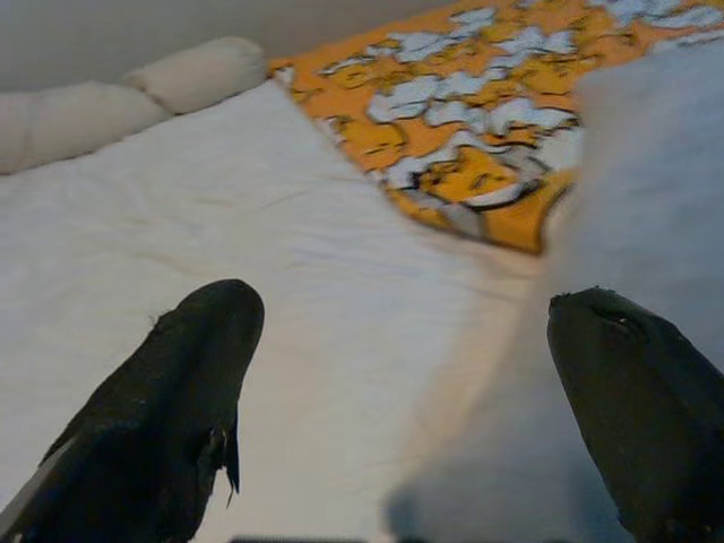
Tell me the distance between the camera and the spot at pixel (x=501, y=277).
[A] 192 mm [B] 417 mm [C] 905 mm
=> B
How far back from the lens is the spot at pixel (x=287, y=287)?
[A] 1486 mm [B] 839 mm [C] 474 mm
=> C
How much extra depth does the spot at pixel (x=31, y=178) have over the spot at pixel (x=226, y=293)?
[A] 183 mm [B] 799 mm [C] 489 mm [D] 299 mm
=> B
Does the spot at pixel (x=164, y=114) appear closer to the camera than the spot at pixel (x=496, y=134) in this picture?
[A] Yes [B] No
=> B
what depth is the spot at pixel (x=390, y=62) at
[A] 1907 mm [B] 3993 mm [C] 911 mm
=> C
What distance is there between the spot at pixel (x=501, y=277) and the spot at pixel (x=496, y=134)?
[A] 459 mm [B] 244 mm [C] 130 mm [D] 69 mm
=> B
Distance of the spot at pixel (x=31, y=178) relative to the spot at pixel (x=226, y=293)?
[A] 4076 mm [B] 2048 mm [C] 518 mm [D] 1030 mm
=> D
